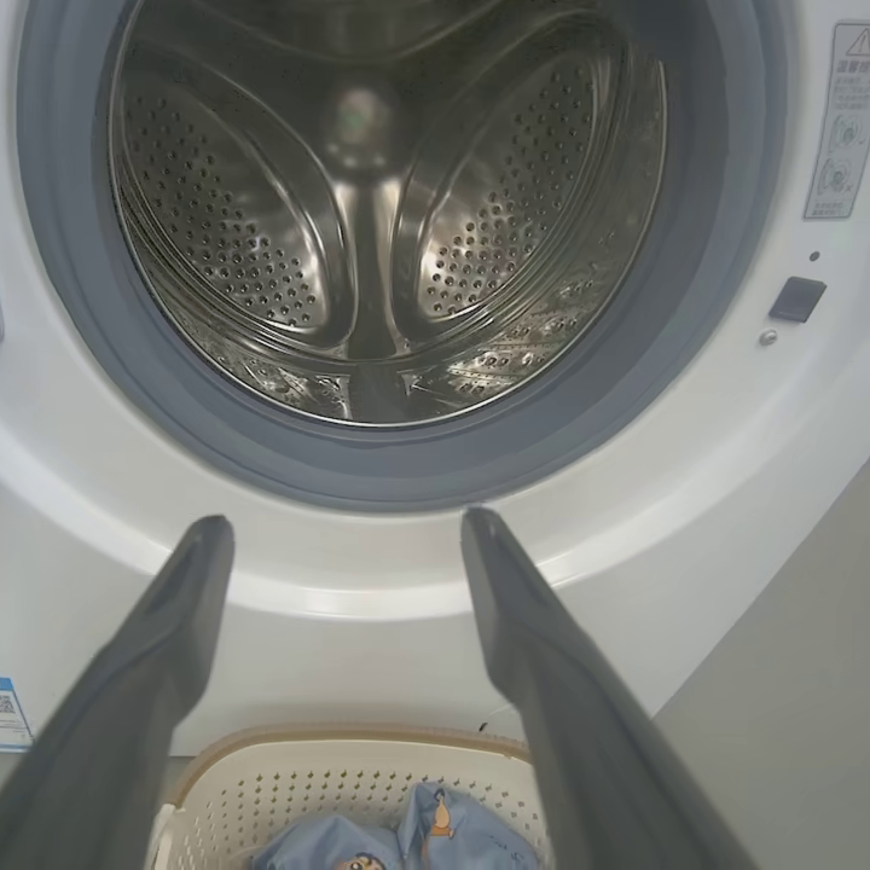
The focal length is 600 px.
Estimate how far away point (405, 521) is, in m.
0.377
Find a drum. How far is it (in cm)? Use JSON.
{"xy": [376, 218], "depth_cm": 59.6}
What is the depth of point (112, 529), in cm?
35.0
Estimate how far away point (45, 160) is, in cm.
23.9
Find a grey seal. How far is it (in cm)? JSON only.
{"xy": [364, 471], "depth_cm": 36.1}
